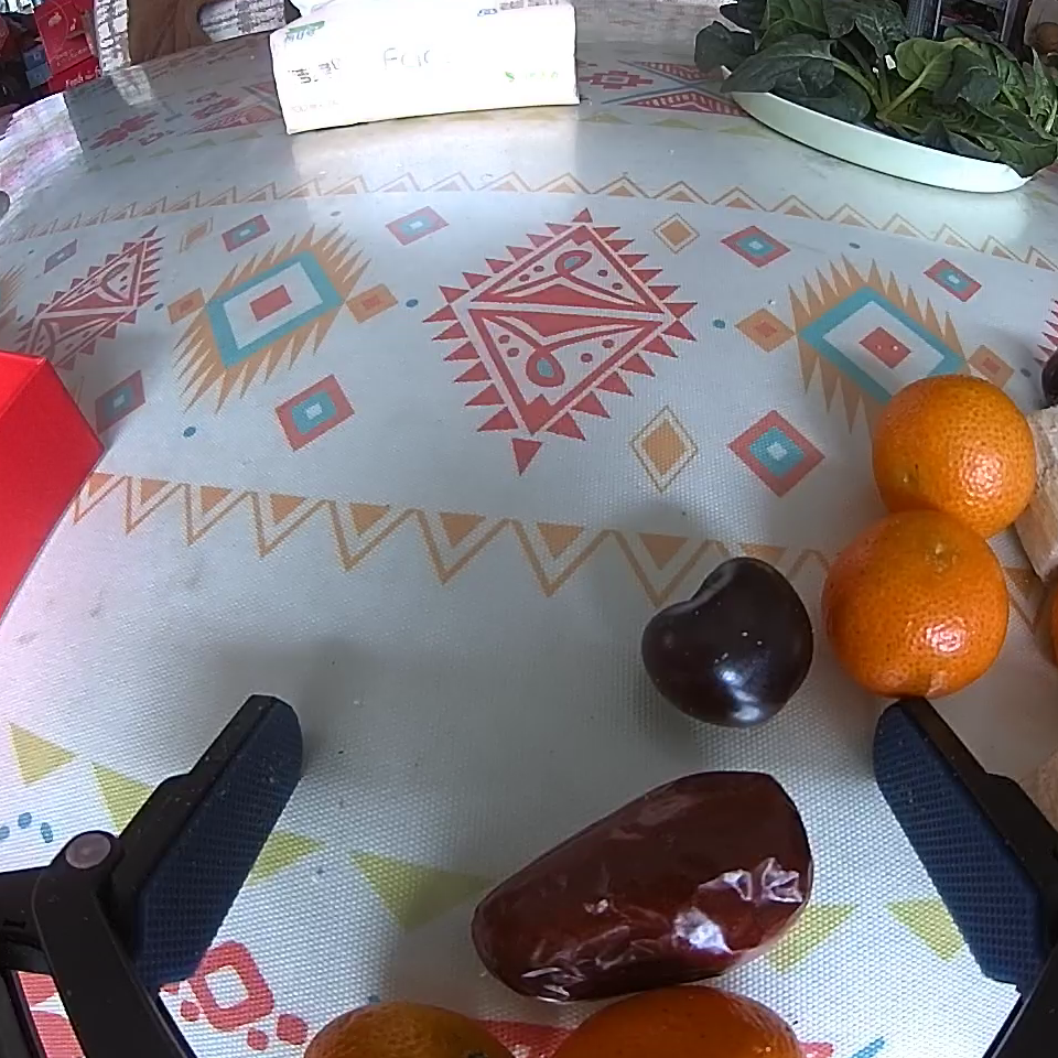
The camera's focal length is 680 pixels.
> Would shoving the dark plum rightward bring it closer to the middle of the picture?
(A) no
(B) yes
A
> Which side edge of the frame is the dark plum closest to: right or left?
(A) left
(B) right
B
